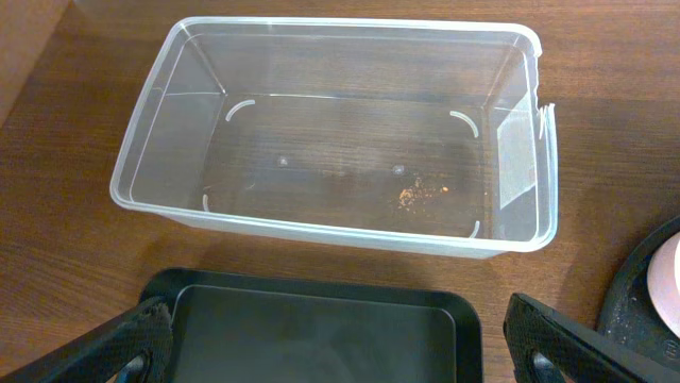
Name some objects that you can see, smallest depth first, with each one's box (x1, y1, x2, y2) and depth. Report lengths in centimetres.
black tray: [597, 216, 680, 371], 27.6 cm
black tray: [141, 269, 482, 383], 30.3 cm
clear plastic container: [110, 17, 558, 257], 35.4 cm

